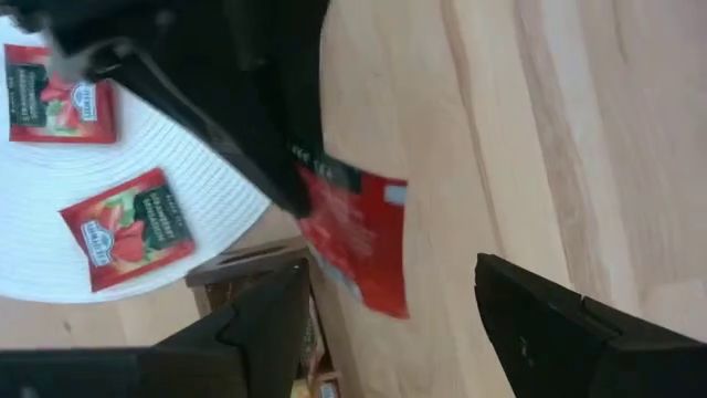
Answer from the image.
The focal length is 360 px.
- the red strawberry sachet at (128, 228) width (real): 76 millimetres
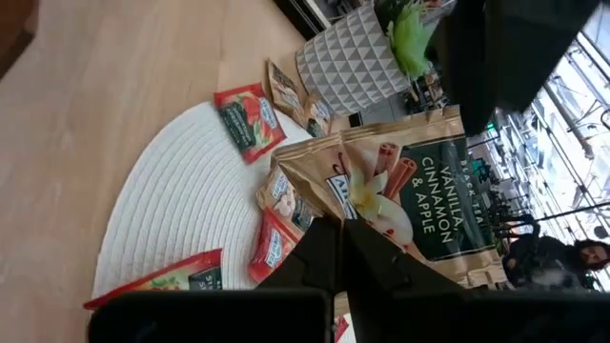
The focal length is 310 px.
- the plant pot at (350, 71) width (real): 121 millimetres
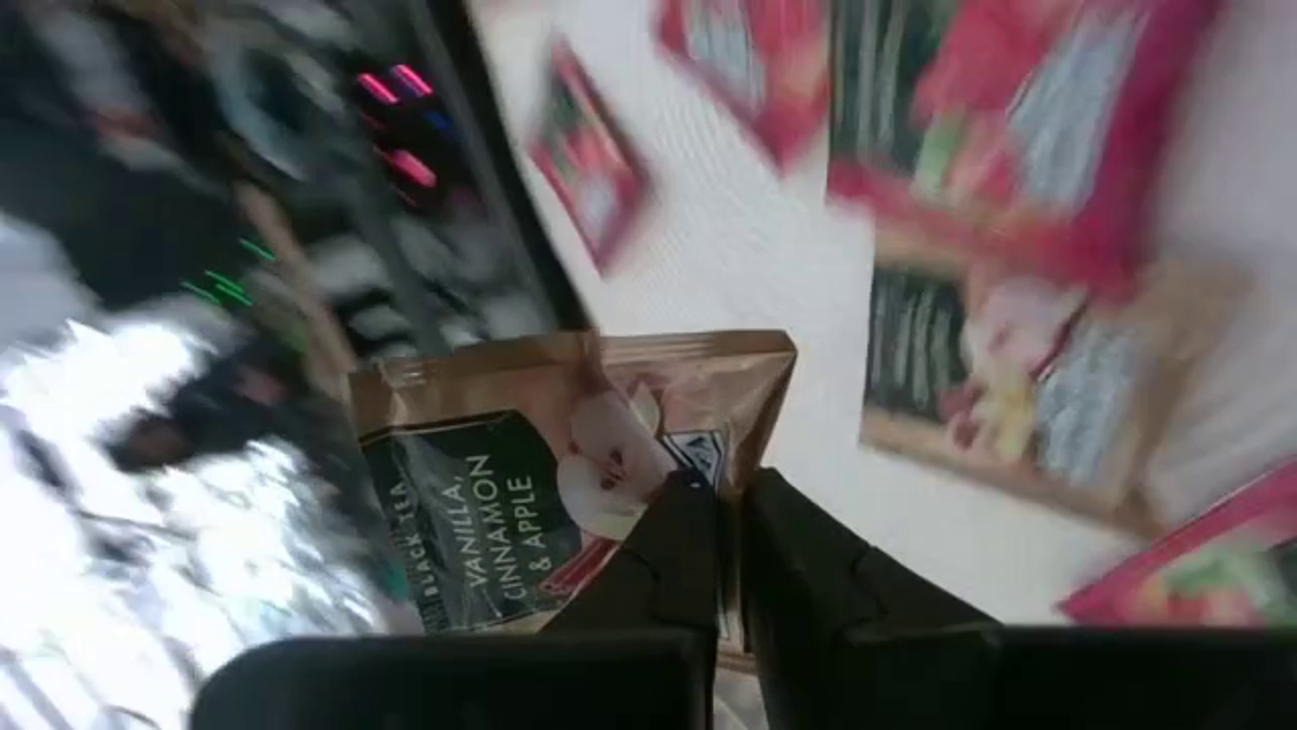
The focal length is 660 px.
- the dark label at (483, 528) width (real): 28 millimetres
